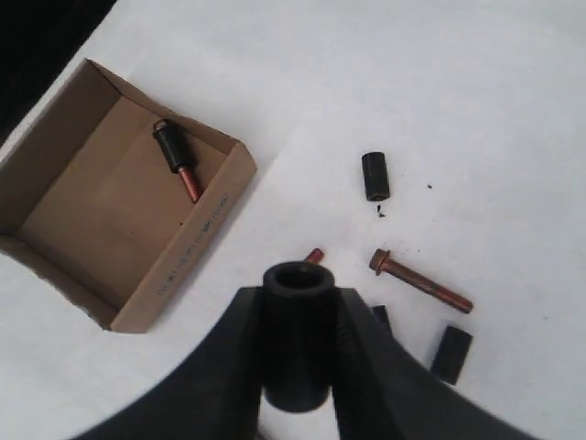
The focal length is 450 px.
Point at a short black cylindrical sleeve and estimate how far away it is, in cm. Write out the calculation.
Location: (296, 354)
Opposite edges: (296, 413), (299, 261)
Size in the image = √((299 - 296)² + (413 - 261)²) = 152 px
Real size ≈ 3.6 cm
Depth = focal length · real size / size in the image = 450 · 3.6 / 152 = 10.7 cm
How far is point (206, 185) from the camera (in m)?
0.378
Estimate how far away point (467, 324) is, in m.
0.340
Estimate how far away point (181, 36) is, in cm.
45.3
